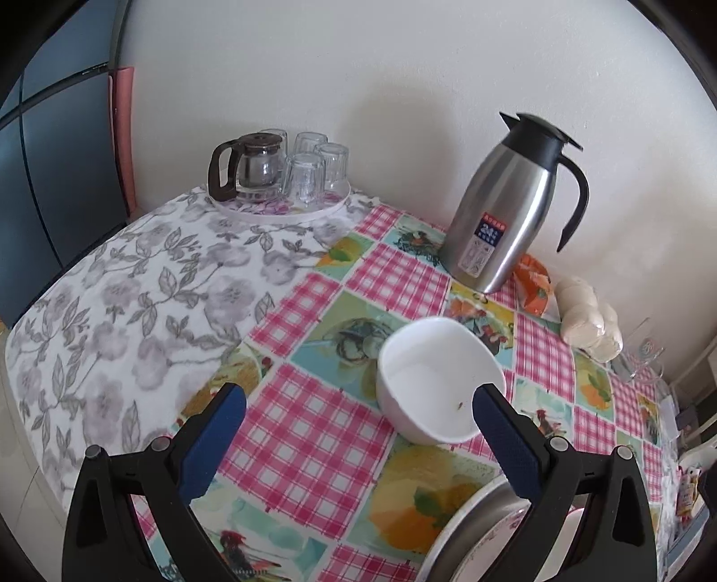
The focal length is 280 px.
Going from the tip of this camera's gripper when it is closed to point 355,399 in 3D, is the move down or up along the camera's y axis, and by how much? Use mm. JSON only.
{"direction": "down", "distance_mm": 50}

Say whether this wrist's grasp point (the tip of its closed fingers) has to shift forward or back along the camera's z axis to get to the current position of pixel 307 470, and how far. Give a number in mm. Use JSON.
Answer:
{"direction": "forward", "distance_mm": 63}

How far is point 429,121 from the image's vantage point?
0.406m

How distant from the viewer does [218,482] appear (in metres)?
0.166

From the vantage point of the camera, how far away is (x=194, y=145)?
25.49 inches

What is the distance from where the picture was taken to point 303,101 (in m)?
0.465

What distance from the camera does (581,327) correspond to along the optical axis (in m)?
0.324

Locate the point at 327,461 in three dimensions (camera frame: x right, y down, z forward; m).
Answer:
(-0.025, 0.127, 0.202)

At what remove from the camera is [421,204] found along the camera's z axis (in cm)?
51.3

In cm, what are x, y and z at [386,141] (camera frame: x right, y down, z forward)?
(5.6, -32.6, 46.5)

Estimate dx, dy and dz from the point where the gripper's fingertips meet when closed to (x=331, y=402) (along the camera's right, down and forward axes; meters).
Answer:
(-0.023, 0.050, 0.108)

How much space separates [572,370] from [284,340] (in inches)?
16.28

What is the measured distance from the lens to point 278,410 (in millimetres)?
222

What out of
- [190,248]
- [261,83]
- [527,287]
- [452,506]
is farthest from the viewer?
[261,83]

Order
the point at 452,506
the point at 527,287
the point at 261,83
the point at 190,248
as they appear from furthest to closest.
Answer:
the point at 261,83 > the point at 527,287 > the point at 190,248 > the point at 452,506

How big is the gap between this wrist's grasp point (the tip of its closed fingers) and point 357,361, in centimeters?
14.4

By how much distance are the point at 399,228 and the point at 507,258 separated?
0.633 feet

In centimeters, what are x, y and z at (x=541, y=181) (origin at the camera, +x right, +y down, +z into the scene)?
(23.9, -16.5, 27.1)

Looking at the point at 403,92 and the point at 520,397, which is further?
the point at 403,92

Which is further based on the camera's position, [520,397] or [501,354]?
[501,354]

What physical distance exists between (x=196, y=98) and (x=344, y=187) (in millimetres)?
606

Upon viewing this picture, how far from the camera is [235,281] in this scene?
308 millimetres

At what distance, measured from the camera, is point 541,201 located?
11.37 inches

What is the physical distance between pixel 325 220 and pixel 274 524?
415mm

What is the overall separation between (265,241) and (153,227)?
209 millimetres

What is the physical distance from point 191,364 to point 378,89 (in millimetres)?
540
